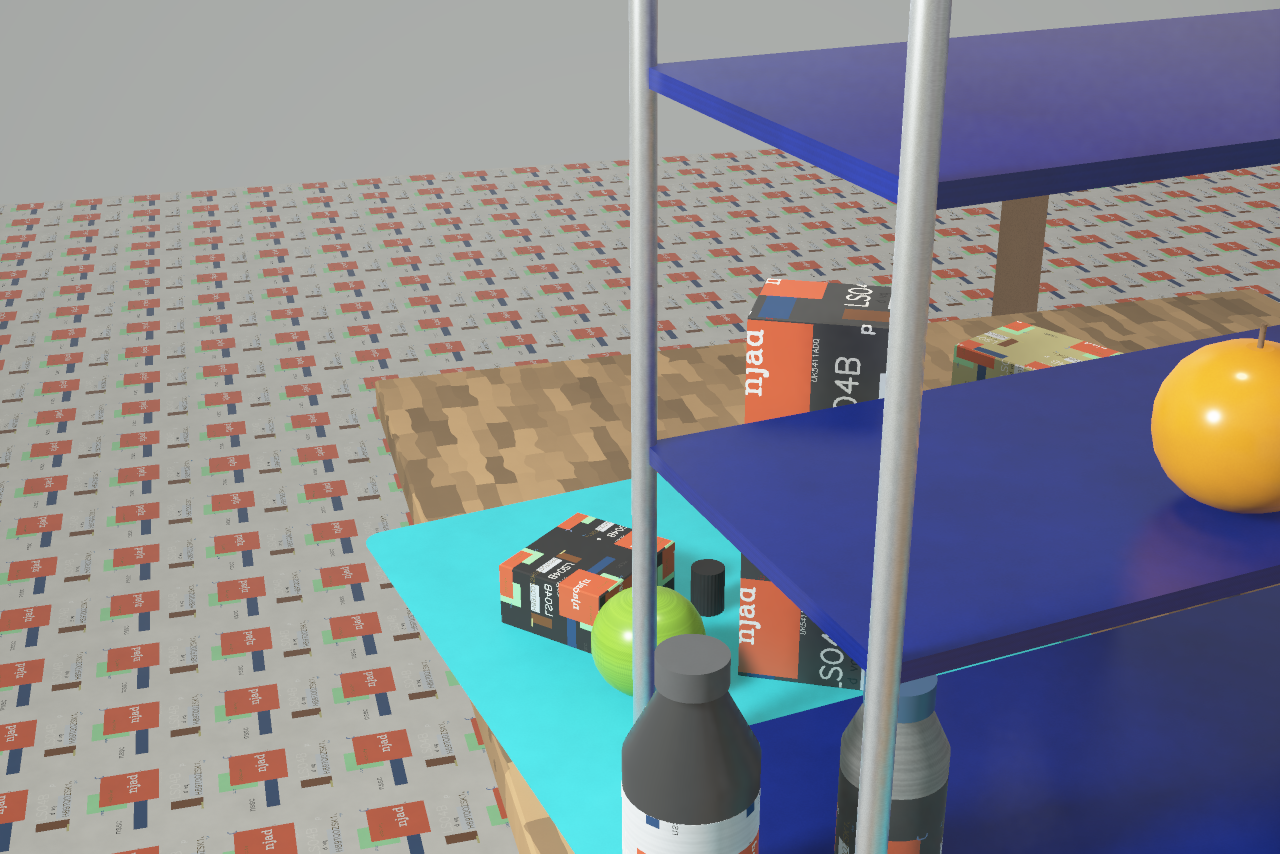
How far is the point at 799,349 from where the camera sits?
78.2 cm

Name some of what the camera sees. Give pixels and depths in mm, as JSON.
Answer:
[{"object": "bottle", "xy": [691, 759], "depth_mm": 604}, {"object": "box", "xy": [573, 578], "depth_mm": 888}]

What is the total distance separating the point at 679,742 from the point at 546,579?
0.29 m

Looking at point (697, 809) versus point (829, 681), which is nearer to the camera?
point (697, 809)

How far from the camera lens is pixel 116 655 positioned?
2502mm

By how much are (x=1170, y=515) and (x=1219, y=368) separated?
66 mm

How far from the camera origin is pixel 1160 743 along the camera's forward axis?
0.79 metres

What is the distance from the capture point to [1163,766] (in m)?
0.78

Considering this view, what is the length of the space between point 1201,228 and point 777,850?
169.40 inches

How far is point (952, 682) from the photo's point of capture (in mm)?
845

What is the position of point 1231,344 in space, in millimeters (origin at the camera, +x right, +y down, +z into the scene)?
(242, -34, 639)

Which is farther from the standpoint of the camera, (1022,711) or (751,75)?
(1022,711)

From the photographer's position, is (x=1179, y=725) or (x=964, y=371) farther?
(x=964, y=371)

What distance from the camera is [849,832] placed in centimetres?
66.5

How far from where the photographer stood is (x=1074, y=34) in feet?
2.33

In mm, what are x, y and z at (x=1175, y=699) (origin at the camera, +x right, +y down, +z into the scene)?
(284, 145, 829)

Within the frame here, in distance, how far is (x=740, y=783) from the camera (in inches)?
24.01

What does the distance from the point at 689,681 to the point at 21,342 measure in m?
3.55
